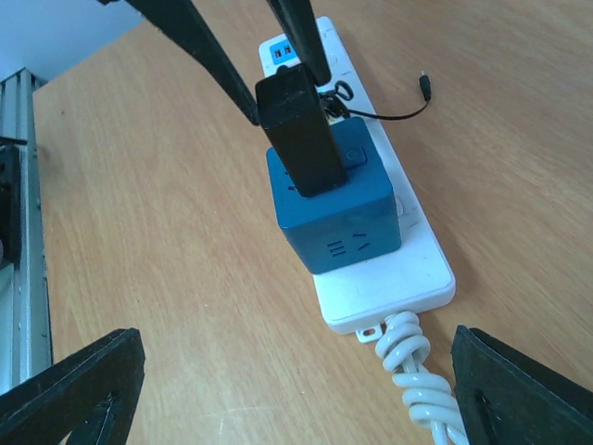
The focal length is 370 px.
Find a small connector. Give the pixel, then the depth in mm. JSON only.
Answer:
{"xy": [422, 85], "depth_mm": 313}

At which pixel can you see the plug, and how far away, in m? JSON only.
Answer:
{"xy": [301, 134], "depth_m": 0.151}

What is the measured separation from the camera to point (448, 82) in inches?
12.18

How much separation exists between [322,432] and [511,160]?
0.22 meters

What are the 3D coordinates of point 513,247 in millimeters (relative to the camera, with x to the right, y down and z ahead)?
(138, 18, 227)

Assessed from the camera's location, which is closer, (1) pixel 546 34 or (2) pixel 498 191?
(2) pixel 498 191

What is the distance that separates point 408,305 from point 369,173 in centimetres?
8.2

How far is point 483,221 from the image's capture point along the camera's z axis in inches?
9.51

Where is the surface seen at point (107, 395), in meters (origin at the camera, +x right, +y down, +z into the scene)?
(-0.041, 0.038, 0.079)

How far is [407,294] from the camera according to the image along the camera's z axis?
8.07 inches

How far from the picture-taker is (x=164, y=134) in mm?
400

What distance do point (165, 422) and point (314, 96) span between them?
22.9cm

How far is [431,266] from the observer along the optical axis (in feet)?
0.68

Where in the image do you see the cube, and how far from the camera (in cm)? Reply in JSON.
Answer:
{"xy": [338, 213], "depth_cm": 17.6}

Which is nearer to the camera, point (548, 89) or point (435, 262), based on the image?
point (435, 262)

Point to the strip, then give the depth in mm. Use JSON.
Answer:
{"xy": [412, 279], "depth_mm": 208}

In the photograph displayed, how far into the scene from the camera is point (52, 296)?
0.33 metres

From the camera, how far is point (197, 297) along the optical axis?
0.28 meters

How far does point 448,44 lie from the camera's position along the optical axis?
33.1cm

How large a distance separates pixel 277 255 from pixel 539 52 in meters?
0.27

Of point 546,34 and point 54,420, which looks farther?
point 546,34
